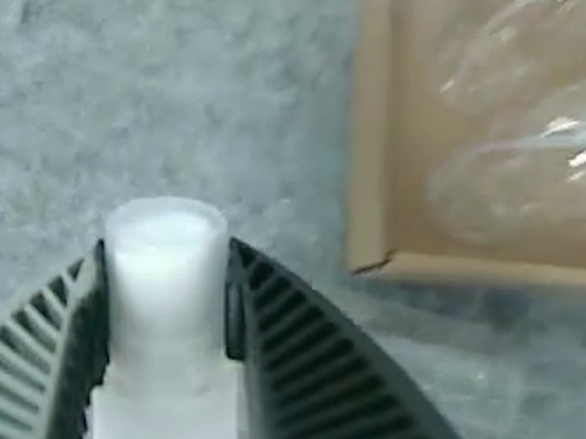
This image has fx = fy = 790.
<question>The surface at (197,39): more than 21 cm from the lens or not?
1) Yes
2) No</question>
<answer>1</answer>
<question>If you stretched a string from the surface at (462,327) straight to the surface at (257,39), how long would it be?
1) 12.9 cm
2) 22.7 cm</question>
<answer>1</answer>
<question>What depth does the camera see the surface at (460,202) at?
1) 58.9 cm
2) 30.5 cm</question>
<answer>2</answer>
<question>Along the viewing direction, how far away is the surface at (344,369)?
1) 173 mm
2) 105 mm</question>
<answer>2</answer>
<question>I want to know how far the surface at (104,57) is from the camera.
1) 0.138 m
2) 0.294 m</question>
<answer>2</answer>
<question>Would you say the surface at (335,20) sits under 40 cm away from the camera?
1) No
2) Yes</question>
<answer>2</answer>
